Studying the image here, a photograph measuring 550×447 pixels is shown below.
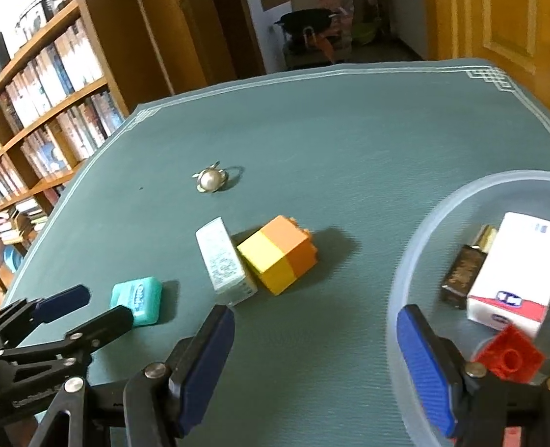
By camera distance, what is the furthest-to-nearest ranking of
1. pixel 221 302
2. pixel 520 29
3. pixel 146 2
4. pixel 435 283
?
pixel 146 2 → pixel 520 29 → pixel 221 302 → pixel 435 283

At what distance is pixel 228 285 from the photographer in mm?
197

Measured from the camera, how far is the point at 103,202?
0.374 m

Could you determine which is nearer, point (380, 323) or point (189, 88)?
point (380, 323)

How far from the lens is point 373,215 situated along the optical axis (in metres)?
0.231

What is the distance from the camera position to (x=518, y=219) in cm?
14.9

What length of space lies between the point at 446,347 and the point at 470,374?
14mm

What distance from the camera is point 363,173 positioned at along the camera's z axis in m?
0.266

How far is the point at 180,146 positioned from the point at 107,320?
0.969ft

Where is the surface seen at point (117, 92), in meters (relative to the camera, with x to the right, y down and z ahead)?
(-0.443, -0.356, 0.693)

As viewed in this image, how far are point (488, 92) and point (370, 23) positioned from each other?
3.877m

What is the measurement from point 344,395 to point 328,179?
187 mm

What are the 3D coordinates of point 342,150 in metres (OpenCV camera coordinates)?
(0.068, -0.075, 0.298)

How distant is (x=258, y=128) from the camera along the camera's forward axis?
37.6 cm

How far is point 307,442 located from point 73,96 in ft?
3.334

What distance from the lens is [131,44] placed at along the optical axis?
709 mm

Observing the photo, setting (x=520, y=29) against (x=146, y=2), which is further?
(x=146, y=2)

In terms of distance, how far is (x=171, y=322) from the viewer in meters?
0.216

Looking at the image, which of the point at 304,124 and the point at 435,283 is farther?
the point at 304,124

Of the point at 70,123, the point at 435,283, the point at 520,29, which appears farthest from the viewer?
the point at 70,123

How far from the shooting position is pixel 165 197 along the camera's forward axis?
32.8 centimetres

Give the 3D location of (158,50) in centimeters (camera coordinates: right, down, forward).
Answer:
(-40.3, -56.4, 82.4)

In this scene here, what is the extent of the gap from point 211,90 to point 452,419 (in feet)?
2.011
